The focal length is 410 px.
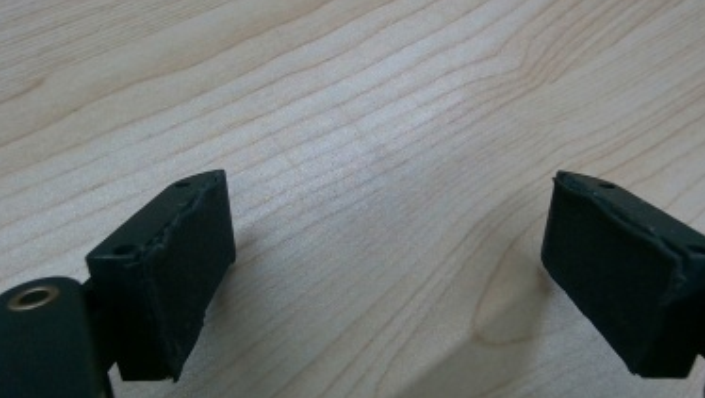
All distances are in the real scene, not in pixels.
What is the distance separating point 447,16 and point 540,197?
0.072 m

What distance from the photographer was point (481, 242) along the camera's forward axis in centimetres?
10.5

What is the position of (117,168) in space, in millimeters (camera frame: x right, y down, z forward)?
(-63, -8, 111)

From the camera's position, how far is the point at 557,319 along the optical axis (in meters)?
0.097

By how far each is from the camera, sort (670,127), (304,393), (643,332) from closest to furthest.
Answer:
1. (643,332)
2. (304,393)
3. (670,127)

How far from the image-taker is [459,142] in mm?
119

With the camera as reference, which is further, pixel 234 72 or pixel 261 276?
pixel 234 72

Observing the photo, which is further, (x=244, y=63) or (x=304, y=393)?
(x=244, y=63)

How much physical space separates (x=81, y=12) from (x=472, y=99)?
129 millimetres

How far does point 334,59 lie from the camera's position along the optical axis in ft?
0.429

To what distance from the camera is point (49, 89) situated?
4.79 inches

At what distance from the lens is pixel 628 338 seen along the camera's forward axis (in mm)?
69

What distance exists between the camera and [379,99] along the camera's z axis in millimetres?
124

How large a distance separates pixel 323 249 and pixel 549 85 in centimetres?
9.0

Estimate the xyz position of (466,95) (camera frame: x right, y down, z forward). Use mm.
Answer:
(35, -32, 126)

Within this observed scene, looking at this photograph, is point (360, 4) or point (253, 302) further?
point (360, 4)

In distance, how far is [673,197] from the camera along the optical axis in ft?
0.371

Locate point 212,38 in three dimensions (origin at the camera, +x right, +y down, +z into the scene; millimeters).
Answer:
(-45, -51, 133)

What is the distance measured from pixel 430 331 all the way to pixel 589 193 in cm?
4.6

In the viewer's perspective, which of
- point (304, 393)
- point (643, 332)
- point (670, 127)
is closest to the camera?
point (643, 332)

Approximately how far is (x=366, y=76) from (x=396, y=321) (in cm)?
7.5

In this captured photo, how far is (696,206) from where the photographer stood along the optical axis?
4.40 inches
